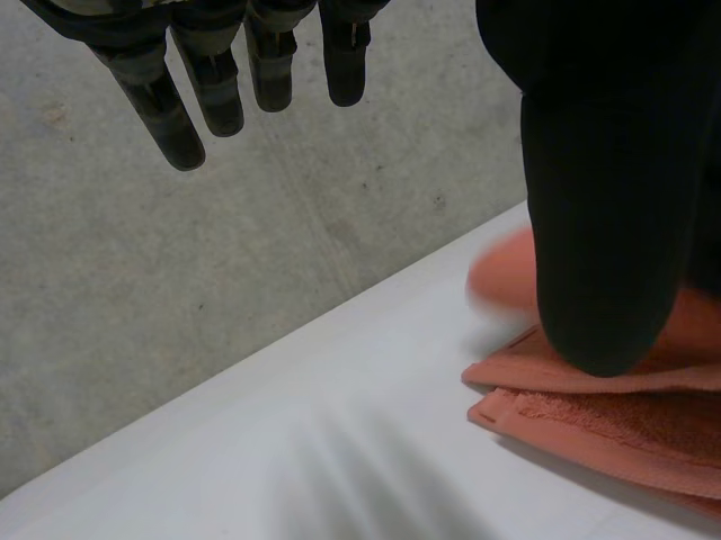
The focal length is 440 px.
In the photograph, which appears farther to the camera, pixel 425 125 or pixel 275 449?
pixel 425 125

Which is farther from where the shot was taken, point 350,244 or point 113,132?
point 350,244

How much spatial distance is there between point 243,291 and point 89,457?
0.29 metres

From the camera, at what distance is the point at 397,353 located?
45.6cm

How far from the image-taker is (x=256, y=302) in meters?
0.66

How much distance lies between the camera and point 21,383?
22.28 inches

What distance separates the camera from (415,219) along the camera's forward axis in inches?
29.14

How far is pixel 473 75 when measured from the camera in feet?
2.49

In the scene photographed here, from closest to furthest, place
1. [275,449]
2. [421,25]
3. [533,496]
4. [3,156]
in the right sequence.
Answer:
[533,496], [275,449], [3,156], [421,25]

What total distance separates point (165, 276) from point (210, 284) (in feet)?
0.20

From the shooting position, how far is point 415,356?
0.43 metres

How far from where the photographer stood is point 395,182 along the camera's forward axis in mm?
724

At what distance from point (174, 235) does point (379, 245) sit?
30.9 cm

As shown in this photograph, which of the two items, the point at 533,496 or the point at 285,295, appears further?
the point at 285,295

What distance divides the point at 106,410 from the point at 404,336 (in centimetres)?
43.0

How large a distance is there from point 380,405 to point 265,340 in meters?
0.33

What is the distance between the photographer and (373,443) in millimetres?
332

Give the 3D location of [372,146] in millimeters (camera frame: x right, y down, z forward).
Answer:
(17, -203, 706)

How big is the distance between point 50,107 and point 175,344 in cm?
34.6

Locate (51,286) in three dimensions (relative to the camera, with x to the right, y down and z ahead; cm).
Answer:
(-40.3, 1.6, 57.0)

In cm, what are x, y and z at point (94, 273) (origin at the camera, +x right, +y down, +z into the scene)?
(-35.6, 0.0, 58.5)

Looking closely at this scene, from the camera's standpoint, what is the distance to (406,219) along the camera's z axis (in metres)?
0.73

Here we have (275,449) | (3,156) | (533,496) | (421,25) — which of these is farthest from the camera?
(421,25)
